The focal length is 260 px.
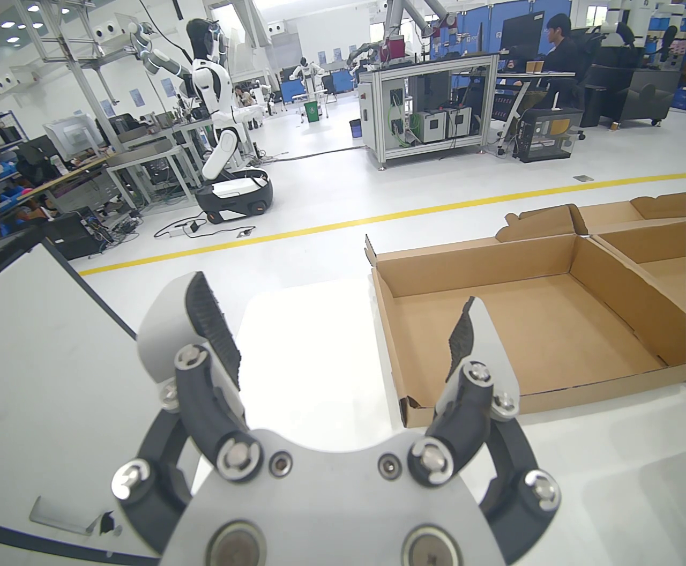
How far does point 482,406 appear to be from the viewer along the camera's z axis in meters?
0.070

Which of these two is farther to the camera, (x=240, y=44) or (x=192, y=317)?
(x=240, y=44)

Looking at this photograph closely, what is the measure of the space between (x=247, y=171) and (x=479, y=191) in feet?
7.306

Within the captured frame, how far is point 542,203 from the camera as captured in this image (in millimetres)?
1821

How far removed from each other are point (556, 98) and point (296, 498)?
354.6 cm

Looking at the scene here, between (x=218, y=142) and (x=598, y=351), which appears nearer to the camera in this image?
(x=598, y=351)

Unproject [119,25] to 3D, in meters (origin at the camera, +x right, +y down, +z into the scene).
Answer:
(-2.809, -3.399, 2.908)

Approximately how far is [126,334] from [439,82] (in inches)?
143.95

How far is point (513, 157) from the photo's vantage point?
2550 millimetres

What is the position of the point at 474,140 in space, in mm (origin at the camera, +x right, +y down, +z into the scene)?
(1501, -1581, 2689)

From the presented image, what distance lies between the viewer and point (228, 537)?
1.90 inches

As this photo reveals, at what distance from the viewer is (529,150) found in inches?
93.76

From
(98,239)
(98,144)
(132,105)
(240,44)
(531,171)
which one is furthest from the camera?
(240,44)

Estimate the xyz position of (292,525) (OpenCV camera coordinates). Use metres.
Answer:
(-0.009, 0.049, 0.050)

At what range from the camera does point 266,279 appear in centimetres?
171.2

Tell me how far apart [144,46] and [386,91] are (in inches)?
99.20

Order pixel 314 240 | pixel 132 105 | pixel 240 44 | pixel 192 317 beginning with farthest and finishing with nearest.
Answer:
pixel 240 44, pixel 132 105, pixel 314 240, pixel 192 317

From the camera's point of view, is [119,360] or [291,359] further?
[119,360]

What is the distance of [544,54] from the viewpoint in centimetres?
220.8

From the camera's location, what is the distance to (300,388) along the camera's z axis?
334 mm

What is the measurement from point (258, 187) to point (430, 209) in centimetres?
154.6

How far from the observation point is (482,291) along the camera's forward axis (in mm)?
398

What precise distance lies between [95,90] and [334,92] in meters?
4.773
